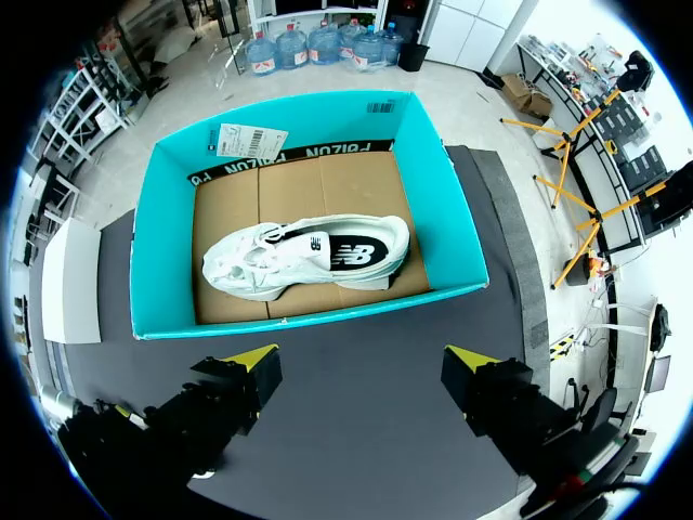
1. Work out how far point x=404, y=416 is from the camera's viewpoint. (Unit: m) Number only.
0.311
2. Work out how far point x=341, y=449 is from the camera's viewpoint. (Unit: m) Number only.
0.289
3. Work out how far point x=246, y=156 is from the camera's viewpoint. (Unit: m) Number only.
0.317
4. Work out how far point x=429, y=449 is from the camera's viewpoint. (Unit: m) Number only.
0.300
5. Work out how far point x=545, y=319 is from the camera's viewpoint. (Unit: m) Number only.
0.374
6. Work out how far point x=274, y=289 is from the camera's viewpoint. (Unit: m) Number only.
0.286
